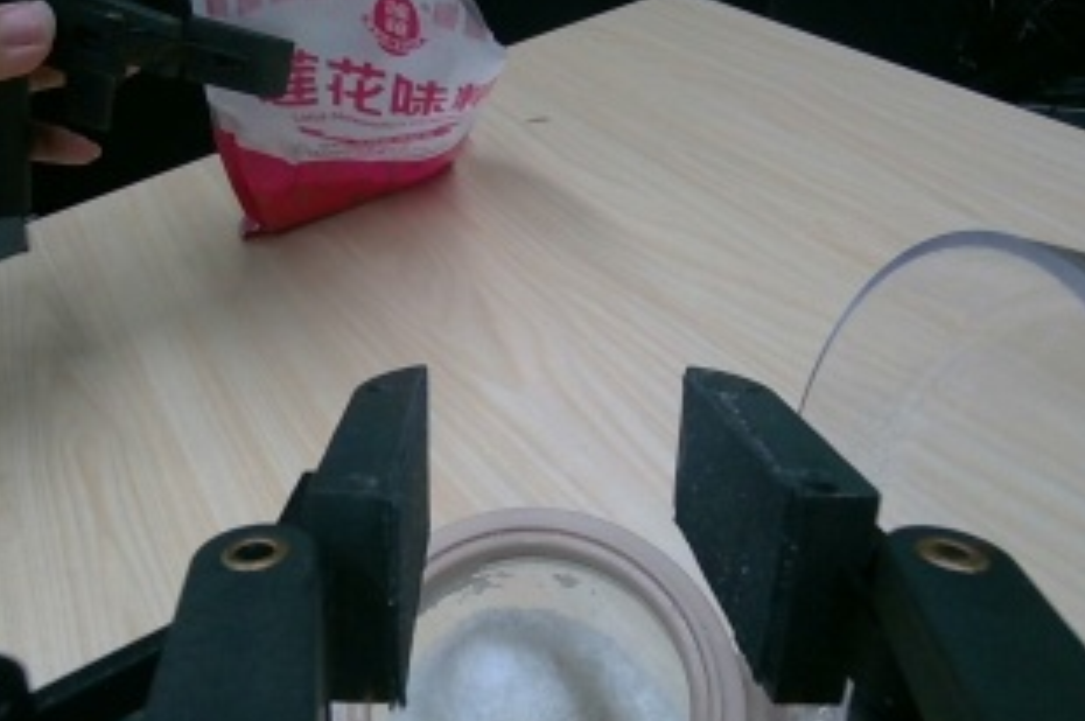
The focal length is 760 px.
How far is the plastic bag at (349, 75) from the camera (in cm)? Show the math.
Actual size ≈ 13.9 cm
Edge pixels: (208, 100), (501, 49)
Apparent size = sqrt((501 - 208)^2 + (100 - 49)^2) = 297 px
Depth = focal length * actual size / apparent size = 760 * 13.9 / 297 = 35.6 cm
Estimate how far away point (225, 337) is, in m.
0.365
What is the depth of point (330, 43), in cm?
32.5
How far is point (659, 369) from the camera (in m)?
0.323
